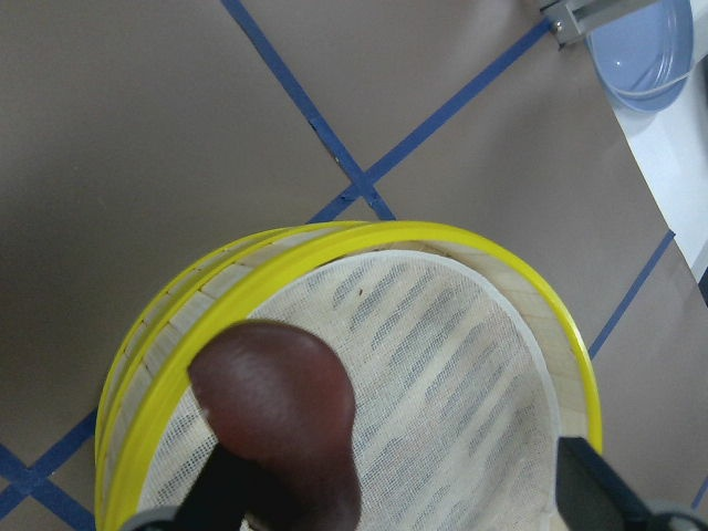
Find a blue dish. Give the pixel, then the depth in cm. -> (647, 51), 51.4 centimeters
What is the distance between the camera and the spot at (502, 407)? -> It's roughly 27.1 centimeters from the lens.
